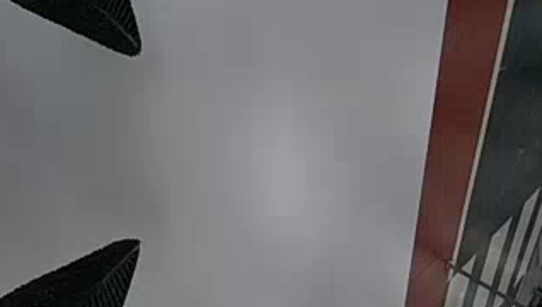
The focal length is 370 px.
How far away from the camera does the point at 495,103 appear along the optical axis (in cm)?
282.5

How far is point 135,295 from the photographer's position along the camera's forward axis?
0.992 feet

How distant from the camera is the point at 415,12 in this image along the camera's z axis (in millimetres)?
407

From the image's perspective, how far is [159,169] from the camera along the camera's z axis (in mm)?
278

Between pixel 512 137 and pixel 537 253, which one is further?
pixel 537 253

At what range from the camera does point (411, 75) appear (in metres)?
0.45

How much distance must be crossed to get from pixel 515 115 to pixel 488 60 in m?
1.06

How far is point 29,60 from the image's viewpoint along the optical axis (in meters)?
0.21

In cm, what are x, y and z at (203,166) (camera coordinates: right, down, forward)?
(-5.4, 1.0, 30.1)

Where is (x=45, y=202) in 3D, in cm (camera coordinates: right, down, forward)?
(-14.1, 3.0, 23.6)

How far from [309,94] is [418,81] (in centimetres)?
19.1

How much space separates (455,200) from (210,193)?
10.139 feet

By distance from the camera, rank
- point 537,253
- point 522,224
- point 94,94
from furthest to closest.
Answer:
point 537,253, point 522,224, point 94,94

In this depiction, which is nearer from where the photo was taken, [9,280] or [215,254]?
[9,280]

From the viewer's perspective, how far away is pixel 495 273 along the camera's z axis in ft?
15.04

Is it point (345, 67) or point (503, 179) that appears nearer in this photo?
point (345, 67)

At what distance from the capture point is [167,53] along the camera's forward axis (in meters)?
0.25

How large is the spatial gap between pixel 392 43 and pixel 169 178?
0.915 feet

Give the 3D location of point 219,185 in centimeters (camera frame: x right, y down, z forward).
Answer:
(-4.4, 2.7, 31.8)

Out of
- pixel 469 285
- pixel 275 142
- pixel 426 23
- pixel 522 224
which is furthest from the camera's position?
pixel 522 224

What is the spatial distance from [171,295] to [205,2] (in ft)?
0.80

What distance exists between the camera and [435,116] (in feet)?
7.40

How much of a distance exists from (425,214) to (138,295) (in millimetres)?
2663
